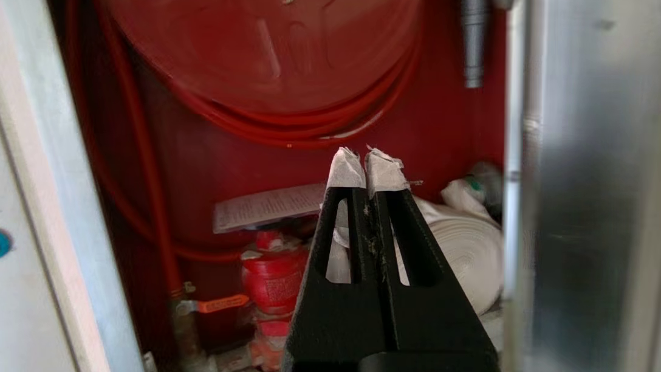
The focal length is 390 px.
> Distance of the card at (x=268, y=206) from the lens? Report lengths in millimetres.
590 mm
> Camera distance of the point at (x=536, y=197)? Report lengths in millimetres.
578 mm
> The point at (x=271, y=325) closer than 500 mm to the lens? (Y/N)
N
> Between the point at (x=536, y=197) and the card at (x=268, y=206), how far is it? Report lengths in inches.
15.6 in
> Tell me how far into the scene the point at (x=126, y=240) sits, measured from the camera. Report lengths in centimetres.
56.1 cm
